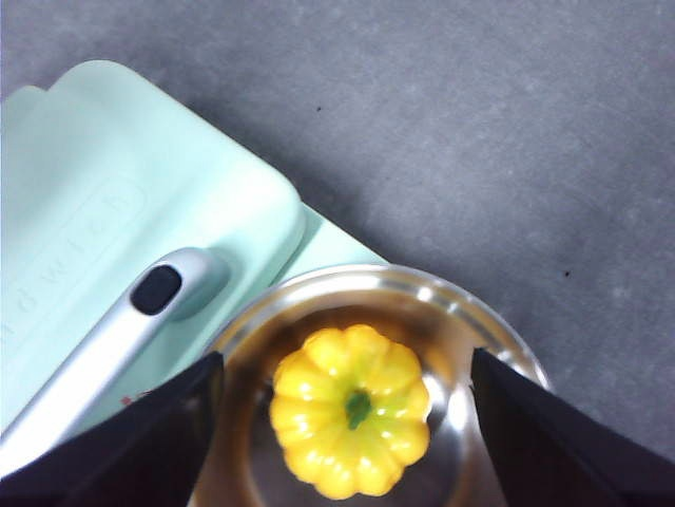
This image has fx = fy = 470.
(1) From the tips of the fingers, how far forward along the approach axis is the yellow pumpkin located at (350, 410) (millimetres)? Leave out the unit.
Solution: 71
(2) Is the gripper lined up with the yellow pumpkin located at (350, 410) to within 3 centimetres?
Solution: No
